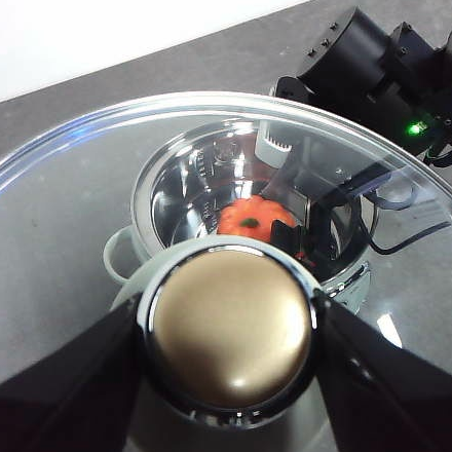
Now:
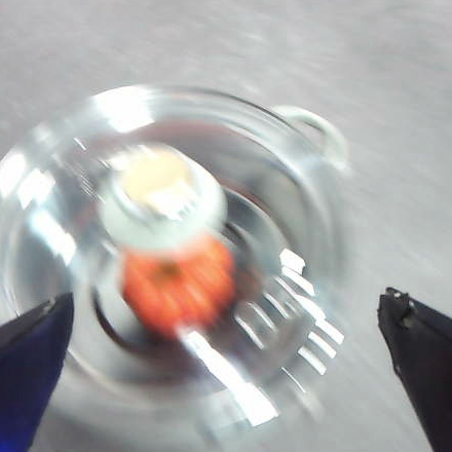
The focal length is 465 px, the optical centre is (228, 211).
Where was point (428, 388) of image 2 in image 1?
on the gripper
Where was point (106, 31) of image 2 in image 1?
[227, 82]
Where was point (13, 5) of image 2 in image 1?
[163, 60]
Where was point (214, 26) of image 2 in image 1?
hidden
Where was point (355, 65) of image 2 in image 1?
hidden
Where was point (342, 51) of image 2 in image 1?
hidden
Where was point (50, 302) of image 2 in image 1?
on the gripper
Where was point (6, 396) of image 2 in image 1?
on the gripper
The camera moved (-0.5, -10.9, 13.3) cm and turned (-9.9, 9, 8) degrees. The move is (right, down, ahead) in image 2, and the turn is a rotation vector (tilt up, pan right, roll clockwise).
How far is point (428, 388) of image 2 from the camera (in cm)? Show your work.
Same point in image 1: it moves with the camera, so can't triangulate
Estimated depth ≈ 10.8 cm
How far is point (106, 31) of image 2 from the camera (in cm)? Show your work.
Same point in image 1: (227, 82)
Lens distortion: small
With the camera's turn undone = (227, 82) rotated by (9.9, -9, -8) degrees = (125, -6)
Disparity in y = -6 − 31 = -37 px
Pixels from centre = -6 − 211 = -217 px
Depth = (focal length × move down − pixels from centre × move ahead) ÷ disparity = (465 × (-10.9) − (-217) × 13.3) ÷ (-37) = (-5068.5 − (-2886.1)) ÷ (-37) = -2182.4 ÷ (-37) = 59.0 cm
